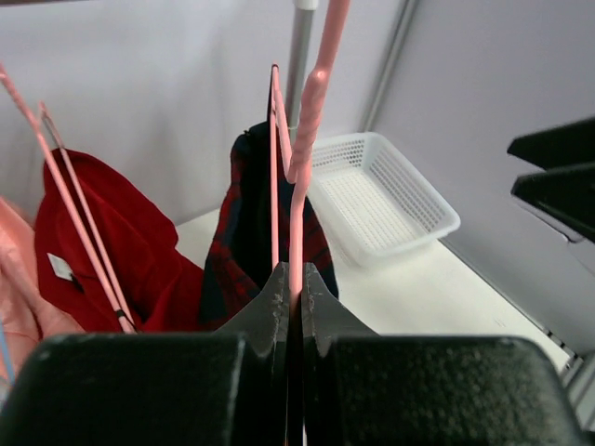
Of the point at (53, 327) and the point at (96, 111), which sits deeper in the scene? The point at (96, 111), it's more distant.
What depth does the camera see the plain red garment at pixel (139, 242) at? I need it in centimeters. I'd say 47 cm.
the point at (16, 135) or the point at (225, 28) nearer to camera It looks like the point at (16, 135) is nearer.
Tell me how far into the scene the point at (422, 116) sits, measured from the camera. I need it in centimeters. Roughly 89 cm from the viewpoint.
